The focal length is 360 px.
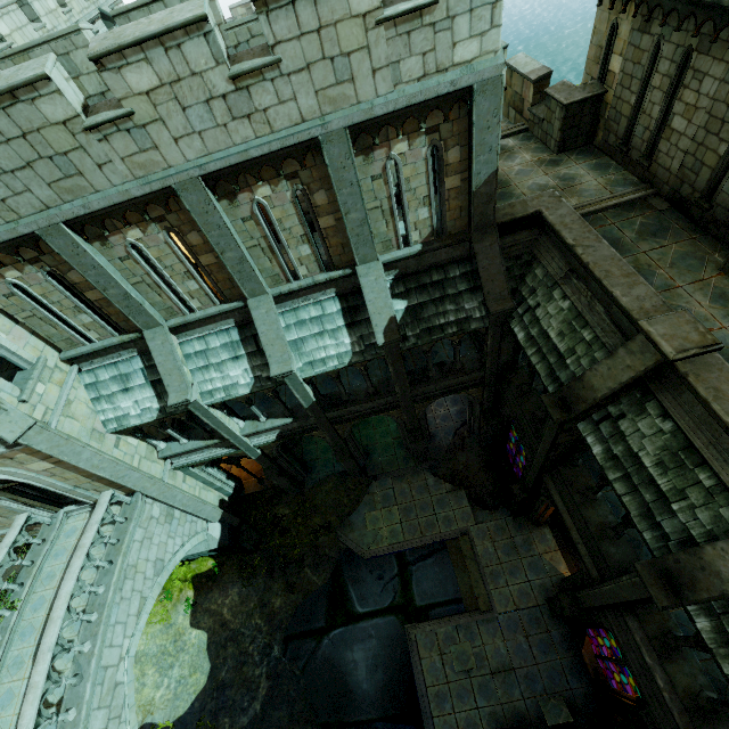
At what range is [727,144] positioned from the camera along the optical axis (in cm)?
791

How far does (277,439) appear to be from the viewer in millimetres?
14086

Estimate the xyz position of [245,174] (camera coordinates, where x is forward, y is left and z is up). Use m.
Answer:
(7.90, 2.58, 4.11)

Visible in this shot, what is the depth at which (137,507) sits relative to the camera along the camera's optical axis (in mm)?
12461

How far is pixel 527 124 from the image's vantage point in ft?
43.6

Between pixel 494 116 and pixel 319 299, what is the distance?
611cm

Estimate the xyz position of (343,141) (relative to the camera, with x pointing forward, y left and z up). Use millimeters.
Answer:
(7492, 433, 4577)

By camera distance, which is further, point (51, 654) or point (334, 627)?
point (334, 627)

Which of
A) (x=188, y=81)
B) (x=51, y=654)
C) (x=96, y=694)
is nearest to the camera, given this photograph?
(x=188, y=81)

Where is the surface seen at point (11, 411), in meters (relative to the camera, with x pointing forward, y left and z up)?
(8.93, 8.64, -1.16)

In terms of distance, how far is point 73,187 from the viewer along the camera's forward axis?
24.0 feet

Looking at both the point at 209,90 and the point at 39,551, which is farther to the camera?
the point at 39,551

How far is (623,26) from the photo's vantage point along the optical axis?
31.7 ft

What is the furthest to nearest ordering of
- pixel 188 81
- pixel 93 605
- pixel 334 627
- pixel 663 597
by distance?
1. pixel 334 627
2. pixel 93 605
3. pixel 188 81
4. pixel 663 597

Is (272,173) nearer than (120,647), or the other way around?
(272,173)

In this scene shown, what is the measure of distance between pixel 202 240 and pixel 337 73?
4.74 meters

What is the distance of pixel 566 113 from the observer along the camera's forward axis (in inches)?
437

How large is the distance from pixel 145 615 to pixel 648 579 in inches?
542

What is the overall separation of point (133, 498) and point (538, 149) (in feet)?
60.5

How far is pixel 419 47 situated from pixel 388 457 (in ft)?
51.0

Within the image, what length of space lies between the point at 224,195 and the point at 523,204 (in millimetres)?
7773

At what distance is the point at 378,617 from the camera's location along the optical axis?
14.9m

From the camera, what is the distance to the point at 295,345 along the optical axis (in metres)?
11.1
